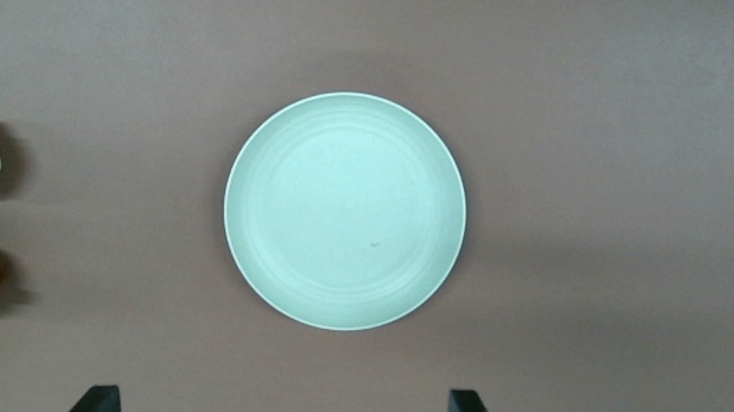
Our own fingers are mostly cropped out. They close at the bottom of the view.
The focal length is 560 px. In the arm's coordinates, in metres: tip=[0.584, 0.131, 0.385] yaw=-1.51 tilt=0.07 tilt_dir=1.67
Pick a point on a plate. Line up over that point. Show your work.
Plate: at (346, 204)
Going straight down, the gripper lands at: (339, 213)
Gap right in the picture ≈ 0.008 m
Gap up in the picture ≈ 0.009 m
Picture right, in the arm's axes = (cos(yaw), sin(yaw)) = (cos(-1.51), sin(-1.51)) = (0.061, -0.998)
Picture up, in the arm's axes = (-sin(yaw), cos(yaw)) = (0.998, 0.061)
Move = gap right * picture right + gap up * picture up = 0.008 * (0.061, -0.998) + 0.009 * (0.998, 0.061) = (0.009, -0.007) m
Goal = tip + move = (0.584, 0.131) + (0.009, -0.007) = (0.593, 0.124) m
Length of the move = sqrt(0.009^2 + (-0.007)^2) = 0.011 m
Lined up already (within 0.02 m)? 0.011 < 0.02, so yes
